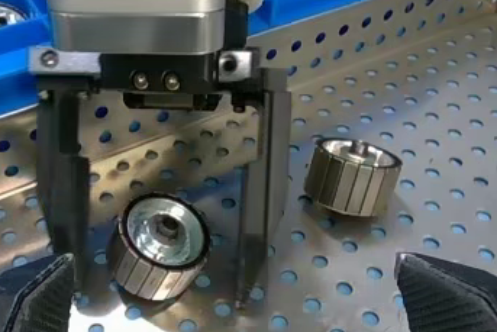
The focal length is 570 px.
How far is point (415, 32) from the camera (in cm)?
31.3
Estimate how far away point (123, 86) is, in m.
0.180
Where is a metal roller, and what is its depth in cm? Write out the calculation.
Location: (354, 174)
Opposite edges: (310, 165), (392, 189)
Span in the image = √((392 - 310)² + (189 - 165)²) = 85 px
Real span ≈ 3.2 cm
Distance = focal length · real span / span in the image = 570 · 3.2 / 85 = 21.5 cm
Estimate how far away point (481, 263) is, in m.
0.217
